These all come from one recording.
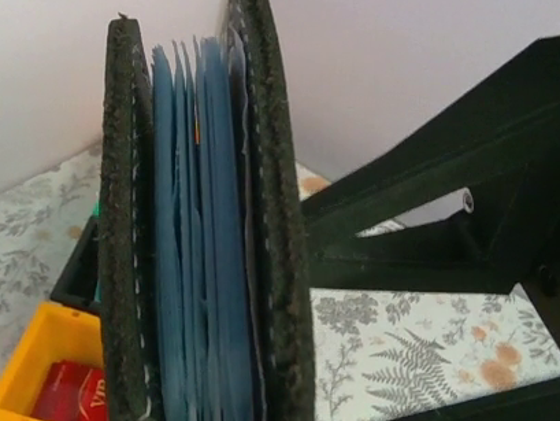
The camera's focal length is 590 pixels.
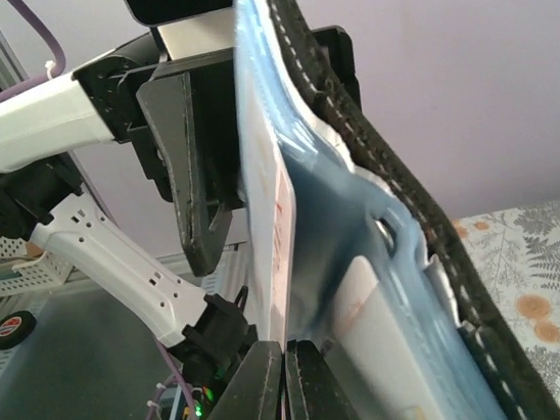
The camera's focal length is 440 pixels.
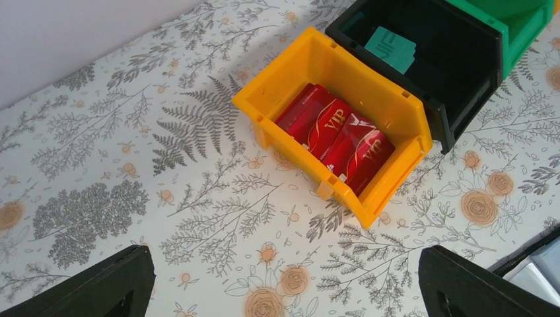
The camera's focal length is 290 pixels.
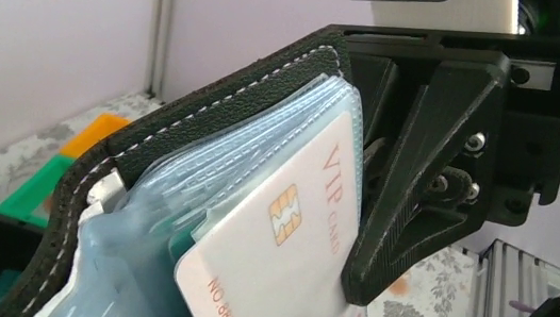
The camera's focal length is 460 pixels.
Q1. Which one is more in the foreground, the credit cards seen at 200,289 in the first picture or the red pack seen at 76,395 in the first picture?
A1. the credit cards

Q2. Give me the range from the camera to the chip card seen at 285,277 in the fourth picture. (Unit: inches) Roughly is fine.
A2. 4 inches

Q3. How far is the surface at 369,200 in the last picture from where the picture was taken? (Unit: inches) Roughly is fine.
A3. 5 inches

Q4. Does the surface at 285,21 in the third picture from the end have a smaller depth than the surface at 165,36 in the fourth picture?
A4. yes

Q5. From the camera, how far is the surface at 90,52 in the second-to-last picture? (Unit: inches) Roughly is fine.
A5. 15 inches

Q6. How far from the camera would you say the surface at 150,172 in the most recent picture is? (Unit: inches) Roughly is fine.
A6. 3 inches

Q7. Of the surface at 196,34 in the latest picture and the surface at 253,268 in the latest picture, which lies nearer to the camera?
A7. the surface at 253,268 in the latest picture

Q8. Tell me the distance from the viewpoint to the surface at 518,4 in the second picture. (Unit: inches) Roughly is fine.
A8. 23 inches

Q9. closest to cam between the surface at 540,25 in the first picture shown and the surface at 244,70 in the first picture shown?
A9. the surface at 244,70 in the first picture shown

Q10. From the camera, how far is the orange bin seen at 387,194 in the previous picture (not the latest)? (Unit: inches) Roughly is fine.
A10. 11 inches

